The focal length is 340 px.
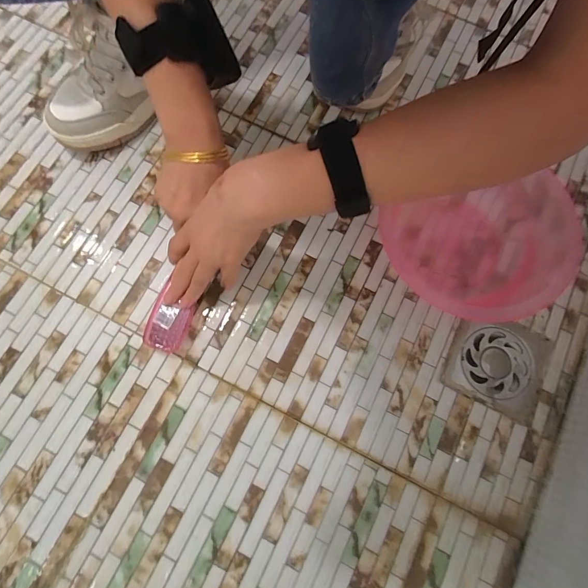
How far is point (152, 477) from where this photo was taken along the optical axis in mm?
338

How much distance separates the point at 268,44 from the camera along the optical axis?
1.589ft

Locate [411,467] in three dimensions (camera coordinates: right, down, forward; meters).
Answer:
(0.121, 0.180, 0.356)

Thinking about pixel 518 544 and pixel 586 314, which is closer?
pixel 518 544

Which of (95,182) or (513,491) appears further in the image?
(95,182)

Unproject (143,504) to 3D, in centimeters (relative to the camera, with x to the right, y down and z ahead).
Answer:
(-15.1, 21.0, 33.1)

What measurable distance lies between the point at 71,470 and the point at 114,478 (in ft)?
0.144

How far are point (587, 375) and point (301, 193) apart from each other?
377mm

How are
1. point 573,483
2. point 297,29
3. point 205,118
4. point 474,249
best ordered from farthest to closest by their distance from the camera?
point 297,29
point 474,249
point 573,483
point 205,118

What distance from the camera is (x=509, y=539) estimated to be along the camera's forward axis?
0.340 m

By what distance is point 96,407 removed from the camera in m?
0.352

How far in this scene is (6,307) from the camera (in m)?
0.373

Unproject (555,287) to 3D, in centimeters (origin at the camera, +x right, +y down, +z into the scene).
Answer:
(24.9, -0.6, 33.5)

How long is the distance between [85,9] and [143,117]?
11.1cm

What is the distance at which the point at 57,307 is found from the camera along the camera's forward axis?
0.377 meters

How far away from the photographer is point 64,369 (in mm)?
360

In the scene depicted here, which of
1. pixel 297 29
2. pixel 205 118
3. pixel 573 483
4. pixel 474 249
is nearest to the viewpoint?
pixel 205 118

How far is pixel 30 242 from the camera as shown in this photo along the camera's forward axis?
392 mm

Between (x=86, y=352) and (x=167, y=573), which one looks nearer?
(x=167, y=573)

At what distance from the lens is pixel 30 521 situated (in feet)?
1.056

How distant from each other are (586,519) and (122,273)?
0.517m

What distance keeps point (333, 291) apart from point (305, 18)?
410 millimetres

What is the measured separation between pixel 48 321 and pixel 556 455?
0.559m
